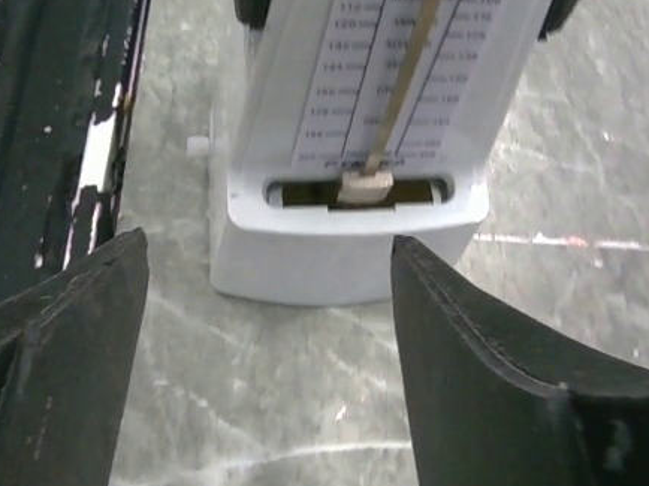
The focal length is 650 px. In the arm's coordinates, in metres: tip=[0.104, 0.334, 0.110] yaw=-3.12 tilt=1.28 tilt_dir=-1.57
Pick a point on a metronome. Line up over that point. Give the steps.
Metronome: at (379, 39)
Where the gripper would land: (256, 328)
Offset right in the image ≈ 0.023 m
Offset up in the image ≈ 0.040 m
Image right, in the arm's axes = (cos(yaw), sin(yaw)) = (cos(-3.12), sin(-3.12)) = (-1.000, -0.022)
Image up, in the arm's axes = (-sin(yaw), cos(yaw)) = (0.022, -1.000)
Move = offset right × image right + offset up × image up = 0.023 × (-1.000, -0.022) + 0.040 × (0.022, -1.000) = (-0.022, -0.041) m
Goal = tip + move = (0.104, 0.334) + (-0.022, -0.041) = (0.082, 0.293) m
Distance to move = √((-0.022)² + (-0.041)²) = 0.047 m
Lined up to begin with (within 0.02 m)? 0.047 ≥ 0.02, so no
